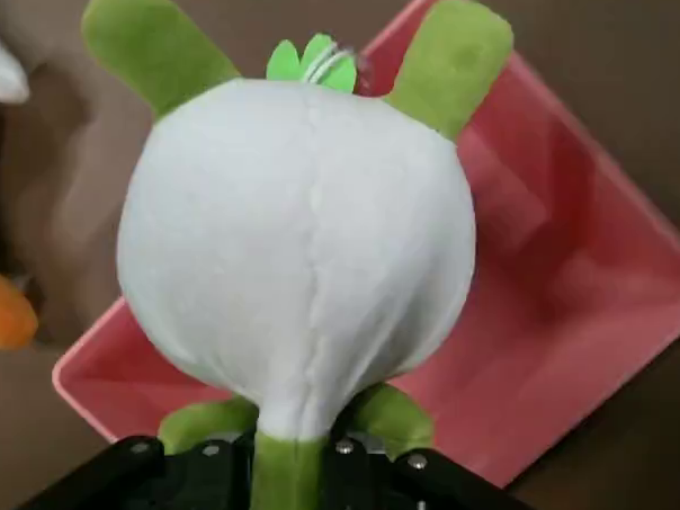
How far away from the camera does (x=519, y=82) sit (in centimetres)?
24.4

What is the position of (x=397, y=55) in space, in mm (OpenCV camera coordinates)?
(34, -116, 253)

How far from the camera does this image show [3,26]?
0.333 meters

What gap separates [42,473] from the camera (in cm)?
36.7

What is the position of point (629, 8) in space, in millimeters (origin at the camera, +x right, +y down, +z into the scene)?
(218, -186, 329)

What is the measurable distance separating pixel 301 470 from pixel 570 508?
0.360 m

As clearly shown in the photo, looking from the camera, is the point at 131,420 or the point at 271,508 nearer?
the point at 271,508

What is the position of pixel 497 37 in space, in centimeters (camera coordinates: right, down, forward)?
(4.7, -6.6, 13.1)

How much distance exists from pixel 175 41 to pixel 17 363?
0.351 metres

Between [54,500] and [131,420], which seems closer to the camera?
[54,500]

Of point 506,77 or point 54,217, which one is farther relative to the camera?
point 54,217

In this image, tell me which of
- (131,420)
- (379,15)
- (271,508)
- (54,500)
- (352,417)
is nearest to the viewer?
(54,500)

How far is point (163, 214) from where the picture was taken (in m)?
0.123

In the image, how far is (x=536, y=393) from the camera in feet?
0.970

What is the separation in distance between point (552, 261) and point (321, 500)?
308mm

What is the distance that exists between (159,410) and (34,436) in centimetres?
15.3

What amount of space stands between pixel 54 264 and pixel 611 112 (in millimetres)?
459

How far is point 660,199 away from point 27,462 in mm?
564

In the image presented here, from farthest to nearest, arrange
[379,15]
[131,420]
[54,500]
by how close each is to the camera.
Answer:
1. [379,15]
2. [131,420]
3. [54,500]

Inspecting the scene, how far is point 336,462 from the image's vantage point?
100 millimetres

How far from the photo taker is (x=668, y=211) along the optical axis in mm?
343

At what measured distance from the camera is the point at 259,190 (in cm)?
11.5

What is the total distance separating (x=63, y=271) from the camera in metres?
0.352
